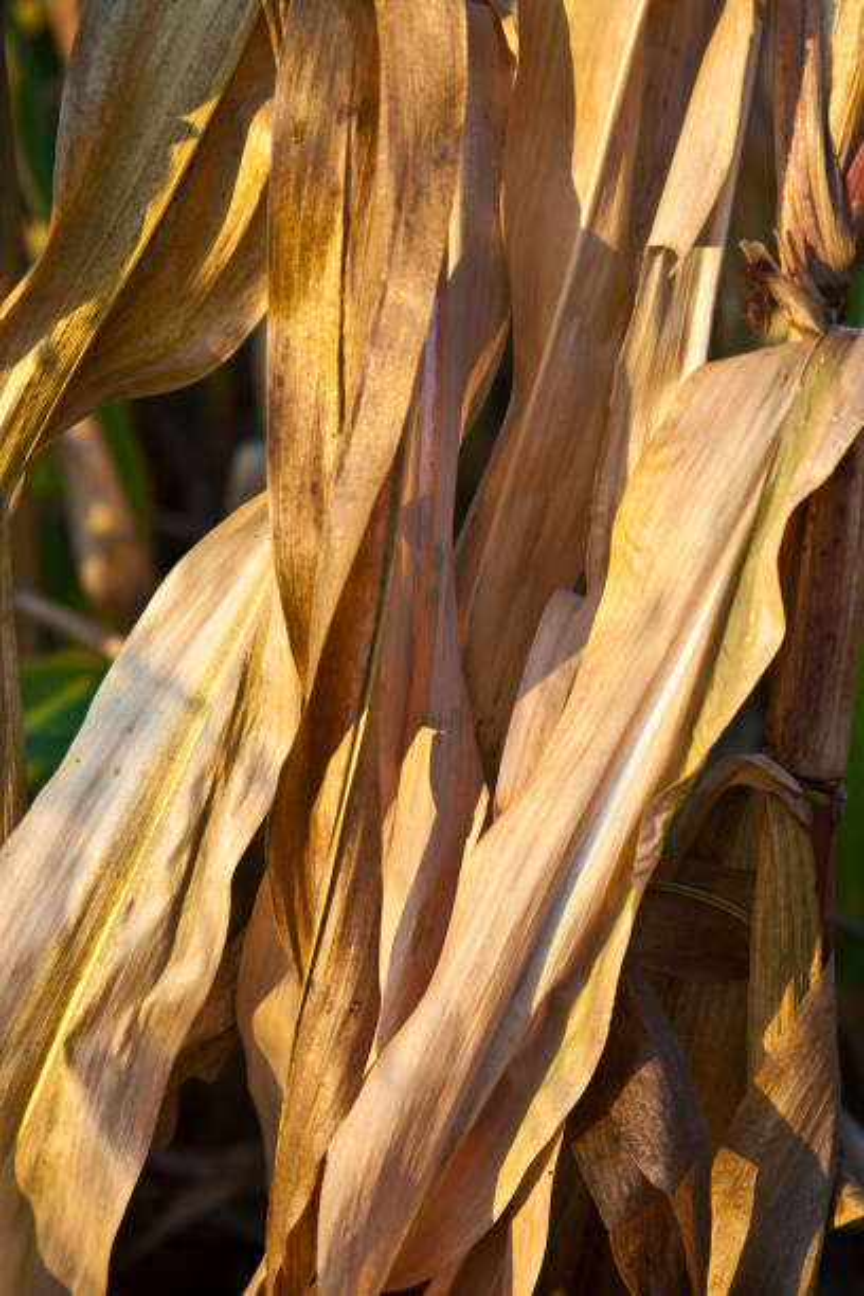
Q1. Say the depth of the withered leaf blade at (649, 1150).
A1. It's 0.75 m away.

